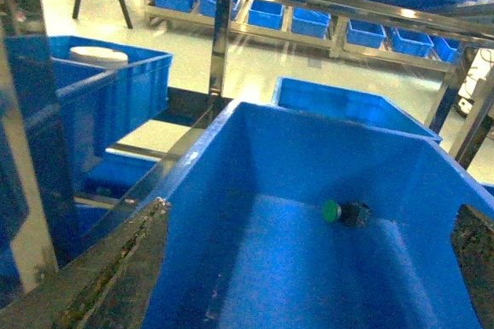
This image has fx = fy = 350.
hand-frame displacement to the large deep blue bin at (254, 261): 4.7 centimetres left, then 32.4 centimetres down, then 25.3 centimetres forward
